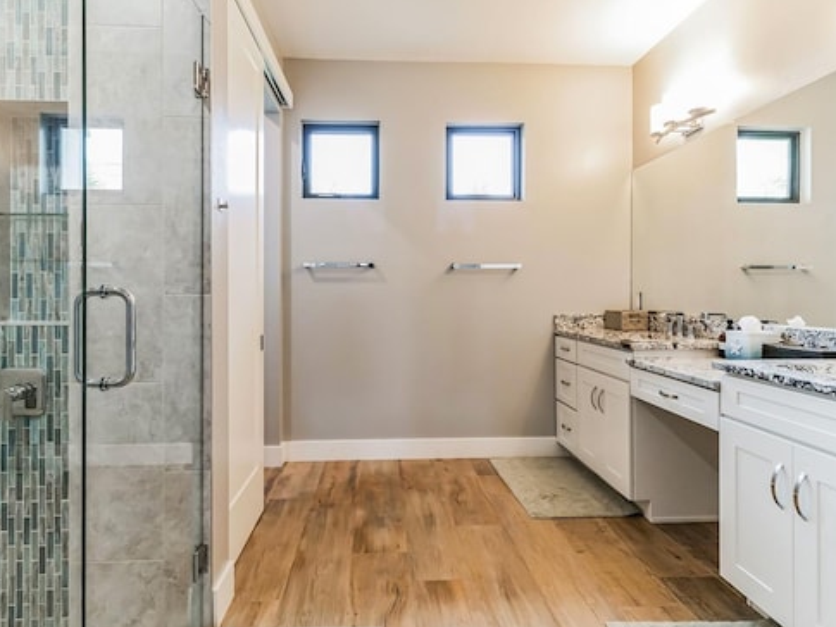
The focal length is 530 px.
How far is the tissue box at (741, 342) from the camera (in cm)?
219.7
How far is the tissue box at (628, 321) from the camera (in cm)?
331.6
